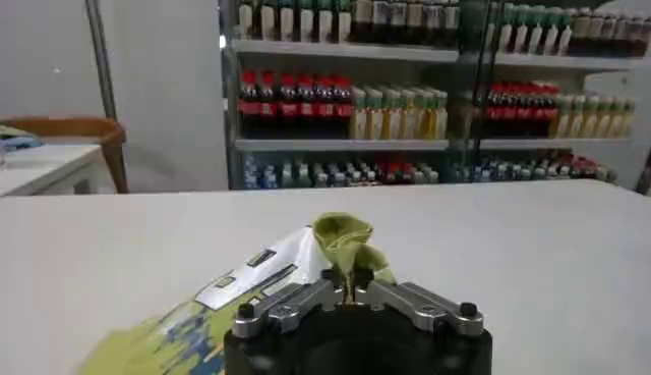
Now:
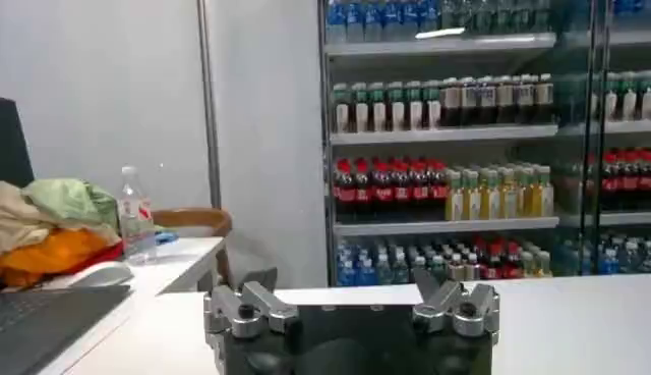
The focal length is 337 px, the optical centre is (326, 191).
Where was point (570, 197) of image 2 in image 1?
[460, 122]
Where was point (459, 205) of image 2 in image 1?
[362, 124]
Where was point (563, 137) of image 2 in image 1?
[461, 64]
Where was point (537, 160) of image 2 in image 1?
[437, 85]
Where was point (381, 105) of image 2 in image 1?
[289, 11]
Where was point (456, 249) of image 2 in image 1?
[358, 167]
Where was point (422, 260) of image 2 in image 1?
[325, 177]
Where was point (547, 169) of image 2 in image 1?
[445, 95]
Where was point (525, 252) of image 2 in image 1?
[418, 171]
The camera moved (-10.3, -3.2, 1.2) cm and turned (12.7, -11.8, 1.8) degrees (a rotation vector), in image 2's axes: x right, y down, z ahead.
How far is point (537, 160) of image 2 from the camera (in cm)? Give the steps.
Match in image 1: (437, 85)
Lens distortion: small
With the camera's turn undone = (437, 85) rotated by (-12.7, 11.8, -1.8) degrees = (511, 153)
Shift in x = 511 - 537 = -26 px
Pixels from centre = 511 - 326 = 185 px
Depth = (focal length * move right - pixels from centre * move ahead) / shift = (337 * (-10.3) - 185 * 1.2) / (-26) = (-3471.1 - 222) / (-26) = -3693.1 / (-26) = 142.0 cm
